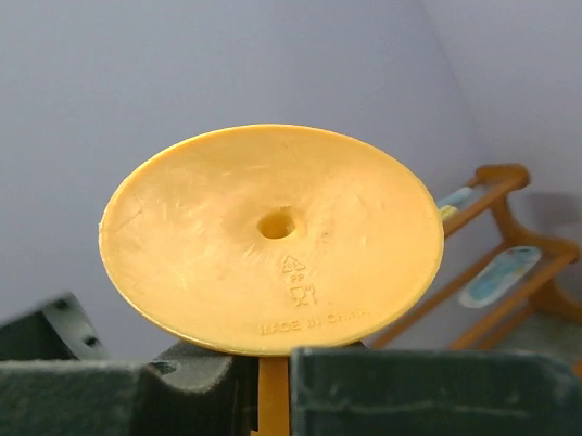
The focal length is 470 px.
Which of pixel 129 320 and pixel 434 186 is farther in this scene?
pixel 434 186

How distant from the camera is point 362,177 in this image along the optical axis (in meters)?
0.119

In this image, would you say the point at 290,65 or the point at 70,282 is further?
the point at 290,65

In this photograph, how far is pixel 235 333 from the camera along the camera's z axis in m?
0.086

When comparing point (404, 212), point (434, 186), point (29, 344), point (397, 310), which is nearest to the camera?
point (397, 310)

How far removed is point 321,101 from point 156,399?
0.728m

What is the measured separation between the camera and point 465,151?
2.707ft

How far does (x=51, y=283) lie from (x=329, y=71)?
0.503 metres

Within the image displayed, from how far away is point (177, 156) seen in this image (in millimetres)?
120

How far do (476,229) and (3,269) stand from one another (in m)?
0.738

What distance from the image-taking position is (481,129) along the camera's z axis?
833 mm

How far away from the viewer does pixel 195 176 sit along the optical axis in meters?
0.118

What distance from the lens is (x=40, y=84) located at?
1.995 feet

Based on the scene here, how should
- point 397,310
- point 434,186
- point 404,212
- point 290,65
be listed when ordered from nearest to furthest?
point 397,310 → point 404,212 → point 290,65 → point 434,186

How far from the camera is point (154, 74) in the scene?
0.652 metres

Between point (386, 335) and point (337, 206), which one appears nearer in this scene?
point (337, 206)

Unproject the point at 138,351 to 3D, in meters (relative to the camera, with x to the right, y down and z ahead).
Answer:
(-0.213, 0.187, 0.658)

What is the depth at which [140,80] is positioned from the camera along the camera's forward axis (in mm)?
647

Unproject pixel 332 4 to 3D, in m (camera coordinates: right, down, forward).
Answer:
(0.065, -0.331, 0.734)

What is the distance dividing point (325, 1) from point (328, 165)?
27.09 inches

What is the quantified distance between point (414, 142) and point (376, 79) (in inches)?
4.82

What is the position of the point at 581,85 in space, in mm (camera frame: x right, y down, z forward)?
(397, -182, 633)

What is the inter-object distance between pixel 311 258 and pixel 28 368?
7.3cm
